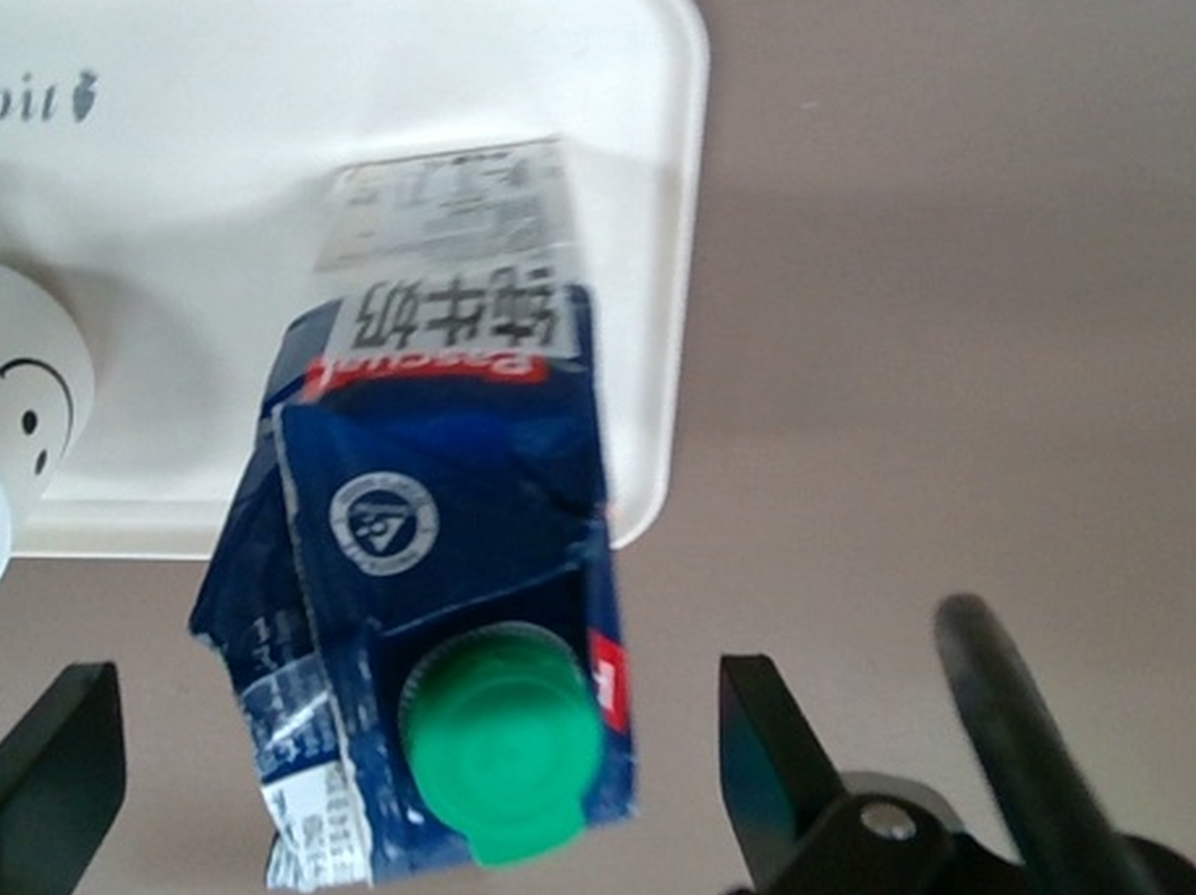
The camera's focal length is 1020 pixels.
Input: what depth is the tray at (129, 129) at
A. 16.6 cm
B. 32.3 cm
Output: B
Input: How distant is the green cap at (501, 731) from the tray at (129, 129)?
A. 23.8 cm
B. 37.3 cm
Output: A
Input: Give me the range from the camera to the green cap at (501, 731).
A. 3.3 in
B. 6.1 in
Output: B
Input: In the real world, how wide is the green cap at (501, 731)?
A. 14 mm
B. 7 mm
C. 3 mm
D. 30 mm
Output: D
